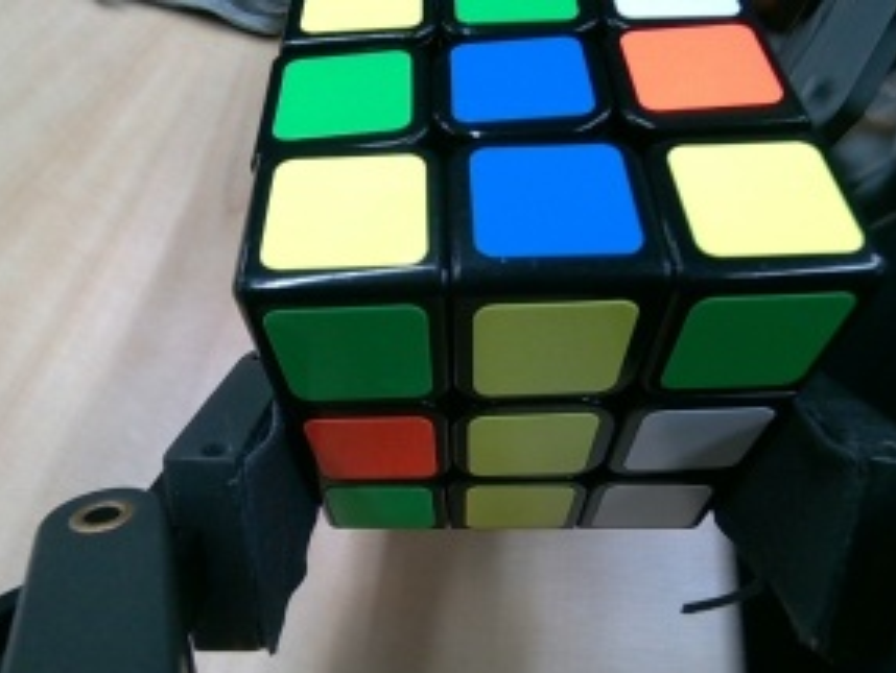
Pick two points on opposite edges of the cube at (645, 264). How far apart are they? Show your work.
Actual size ≈ 5.5 cm
Opposite edges: (239, 264), (881, 264)
Size in pixels = 881 - 239 = 642 px
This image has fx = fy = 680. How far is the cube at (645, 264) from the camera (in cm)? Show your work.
Depth = focal length * actual size / size in pixels = 680 * 5.5 / 642 = 5.8 cm
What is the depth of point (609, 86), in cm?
6.8
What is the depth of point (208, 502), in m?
0.07
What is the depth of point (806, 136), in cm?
6.3
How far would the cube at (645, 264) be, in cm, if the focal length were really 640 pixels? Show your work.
Depth = focal length * actual size / size in pixels = 640 * 5.5 / 642 = 5.5 cm
